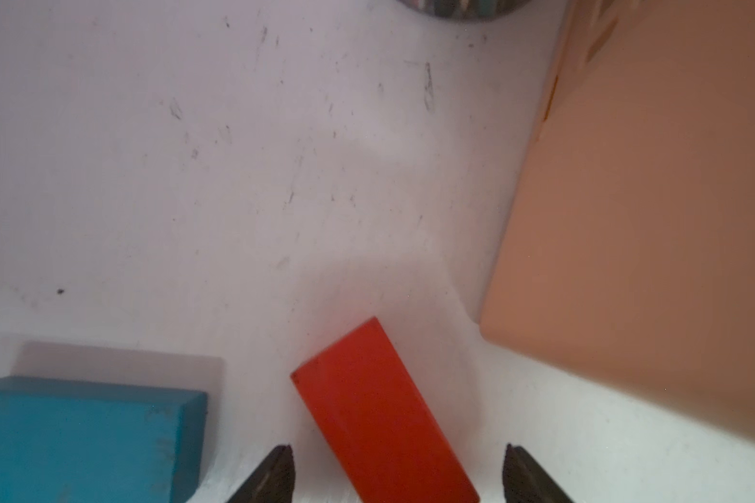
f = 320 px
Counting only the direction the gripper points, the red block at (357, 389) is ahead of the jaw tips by 0.3 in.
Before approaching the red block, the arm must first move 0.4 in left and 0.8 in up.
